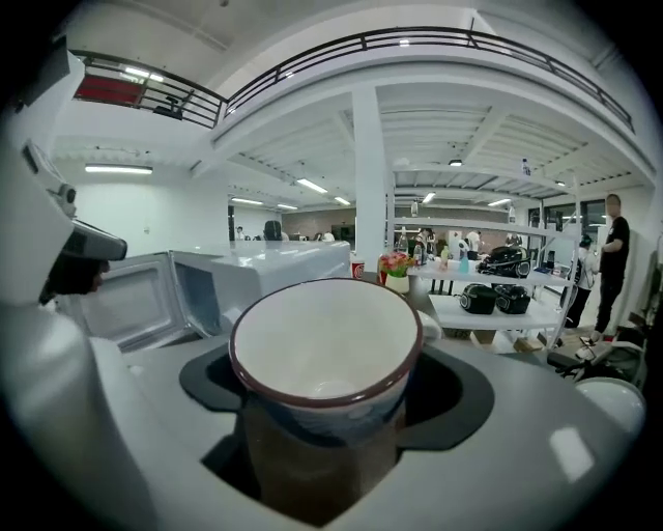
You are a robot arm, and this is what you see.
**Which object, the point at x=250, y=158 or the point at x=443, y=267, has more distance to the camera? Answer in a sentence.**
In terms of distance to the camera, between the point at x=250, y=158 and the point at x=443, y=267 the larger belongs to the point at x=250, y=158.

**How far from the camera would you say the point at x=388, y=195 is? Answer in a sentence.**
Seen from the camera, the point at x=388, y=195 lies at a depth of 107.5 cm.

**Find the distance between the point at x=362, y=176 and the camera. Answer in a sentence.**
Looking through the camera, the point at x=362, y=176 is about 107.2 cm away.

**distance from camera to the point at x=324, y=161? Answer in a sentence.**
The camera is separated from the point at x=324, y=161 by 284.1 cm.

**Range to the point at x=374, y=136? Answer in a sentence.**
The estimated depth of the point at x=374, y=136 from the camera is 96.7 cm.

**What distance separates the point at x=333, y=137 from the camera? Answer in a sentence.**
Judging by eye, the point at x=333, y=137 is 204.1 cm from the camera.

